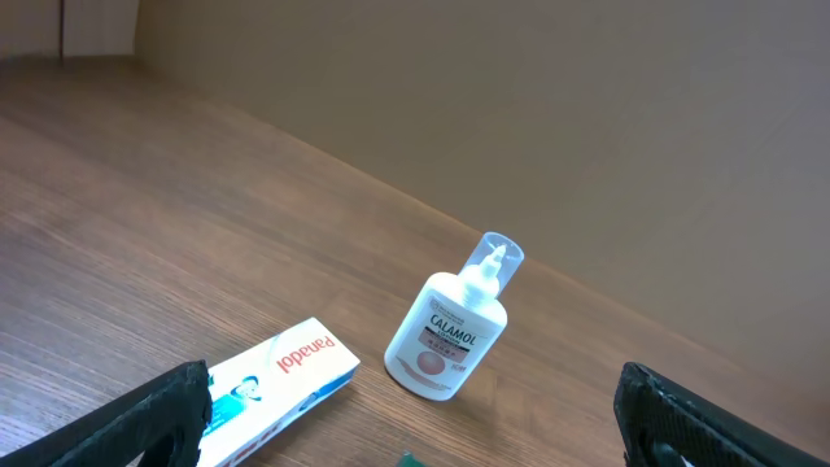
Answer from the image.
Q: The small Calamol bottle at pixel column 454, row 330 or the white Panadol box at pixel column 279, row 384: which one is nearer the camera?
A: The white Panadol box
Q: width of the small Calamol bottle at pixel column 454, row 330? Say it as you would aloud.
A: Sixty-one millimetres
